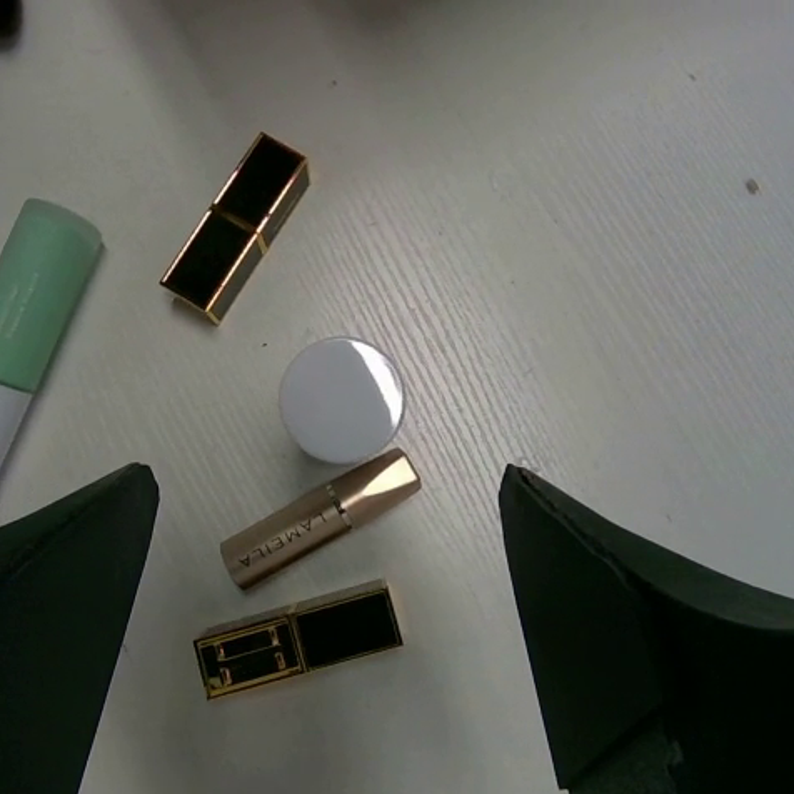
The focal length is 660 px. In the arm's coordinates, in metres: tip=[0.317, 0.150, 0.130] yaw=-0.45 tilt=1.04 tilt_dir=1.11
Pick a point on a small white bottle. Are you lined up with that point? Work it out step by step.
Small white bottle: pixel (341, 399)
Where the gripper would land if it went straight down: (332, 495)
Error right in the picture: about 0.004 m
Error up in the picture: about 0.020 m
Picture right, in the arm's axes = (cos(yaw), sin(yaw)) = (cos(-0.45), sin(-0.45)) = (0.900, -0.435)
Picture up, in the arm's axes = (-sin(yaw), cos(yaw)) = (0.435, 0.900)
Move = error right * picture right + error up * picture up = 0.004 * (0.900, -0.435) + 0.020 * (0.435, 0.900) = (0.012, 0.016) m
New position = tip + move = (0.317, 0.150) + (0.012, 0.016) = (0.329, 0.166) m
Length of the move = sqrt(0.012^2 + 0.016^2) = 0.02000 m
Lined up (within 0.02 m)? 0.02000 >= 0.02, so no
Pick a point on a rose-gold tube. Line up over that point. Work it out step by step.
Rose-gold tube: pixel (317, 519)
Where the gripper would land if it went straight down: (332, 495)
Error right in the picture: about -0.005 m
Error up in the picture: about -0.009 m
Picture right, in the arm's axes = (cos(yaw), sin(yaw)) = (cos(-0.45), sin(-0.45)) = (0.900, -0.435)
Picture up, in the arm's axes = (-sin(yaw), cos(yaw)) = (0.435, 0.900)
Move = error right * picture right + error up * picture up = -0.005 * (0.900, -0.435) + (-0.009) * (0.435, 0.900) = (-0.008, -0.006) m
New position = tip + move = (0.317, 0.150) + (-0.008, -0.006) = (0.309, 0.144) m
Length of the move = sqrt((-0.008)^2 + (-0.006)^2) = 0.010 m
Lined up already (within 0.02 m)? 0.010 < 0.02, so yes
